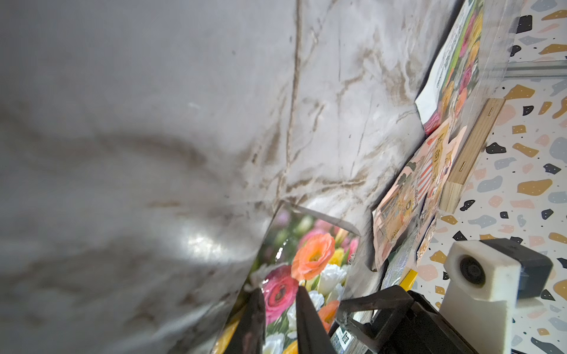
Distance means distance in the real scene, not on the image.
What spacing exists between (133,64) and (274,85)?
3.8cm

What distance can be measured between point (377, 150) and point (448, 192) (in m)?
0.425

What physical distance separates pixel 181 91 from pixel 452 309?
237 mm

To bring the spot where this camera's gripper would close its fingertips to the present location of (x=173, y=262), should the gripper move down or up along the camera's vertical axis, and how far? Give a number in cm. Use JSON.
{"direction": "up", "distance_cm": 2.8}

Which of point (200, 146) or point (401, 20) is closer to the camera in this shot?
point (200, 146)

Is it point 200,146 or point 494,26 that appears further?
point 494,26

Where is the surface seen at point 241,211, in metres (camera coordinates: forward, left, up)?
(0.072, 0.014, -0.009)

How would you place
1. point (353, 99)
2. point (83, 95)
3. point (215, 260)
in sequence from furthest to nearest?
point (353, 99)
point (215, 260)
point (83, 95)

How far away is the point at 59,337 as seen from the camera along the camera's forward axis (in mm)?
47

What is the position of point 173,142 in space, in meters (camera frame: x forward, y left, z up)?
(0.050, 0.027, 0.010)

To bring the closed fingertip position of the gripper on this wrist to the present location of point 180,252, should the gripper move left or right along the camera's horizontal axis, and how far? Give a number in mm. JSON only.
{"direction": "left", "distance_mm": 31}

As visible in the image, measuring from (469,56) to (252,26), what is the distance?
0.892 feet

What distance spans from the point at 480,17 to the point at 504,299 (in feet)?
0.756

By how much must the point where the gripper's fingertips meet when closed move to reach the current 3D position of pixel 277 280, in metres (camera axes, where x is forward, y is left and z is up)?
(0.004, 0.001, 0.005)

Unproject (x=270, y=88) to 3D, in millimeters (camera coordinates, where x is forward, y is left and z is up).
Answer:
(64, 3, 29)

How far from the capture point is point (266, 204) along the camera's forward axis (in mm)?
79

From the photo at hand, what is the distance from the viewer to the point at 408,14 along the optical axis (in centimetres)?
10.5

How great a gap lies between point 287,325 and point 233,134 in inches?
4.55

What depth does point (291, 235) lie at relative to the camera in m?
0.096

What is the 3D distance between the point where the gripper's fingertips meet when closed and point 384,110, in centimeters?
11.6

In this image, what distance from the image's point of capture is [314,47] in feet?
0.230

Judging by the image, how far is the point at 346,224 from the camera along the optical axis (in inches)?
5.43

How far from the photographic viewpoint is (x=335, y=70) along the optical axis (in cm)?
8.1

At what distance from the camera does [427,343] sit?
0.166m

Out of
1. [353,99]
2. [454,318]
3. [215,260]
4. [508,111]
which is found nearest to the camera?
[215,260]

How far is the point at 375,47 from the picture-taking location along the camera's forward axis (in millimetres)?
94

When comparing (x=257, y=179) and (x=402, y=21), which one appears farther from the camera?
(x=402, y=21)
